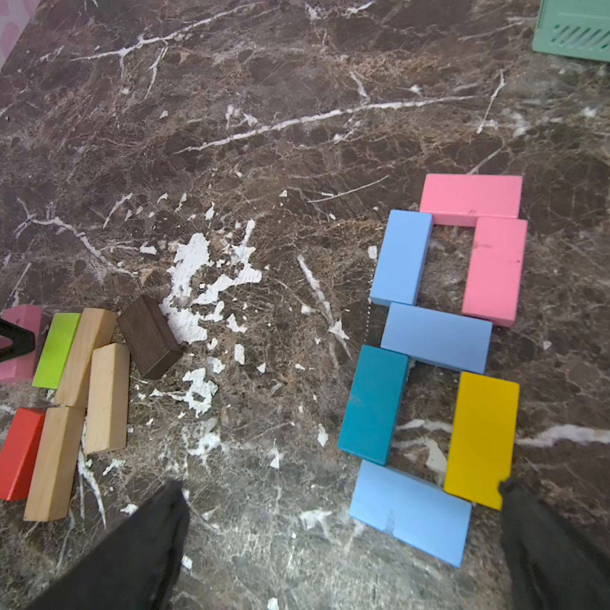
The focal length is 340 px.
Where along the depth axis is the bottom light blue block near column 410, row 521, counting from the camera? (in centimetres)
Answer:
I'd estimate 18.0 centimetres.
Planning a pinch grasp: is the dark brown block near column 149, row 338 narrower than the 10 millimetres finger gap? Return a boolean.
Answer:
false
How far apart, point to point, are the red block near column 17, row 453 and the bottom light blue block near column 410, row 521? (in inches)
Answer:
12.1 inches or so.
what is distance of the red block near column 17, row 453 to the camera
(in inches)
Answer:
The depth is 10.6 inches.
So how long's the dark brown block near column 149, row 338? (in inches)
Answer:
Around 2.5 inches long.
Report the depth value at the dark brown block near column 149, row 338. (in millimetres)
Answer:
Looks like 264 millimetres.
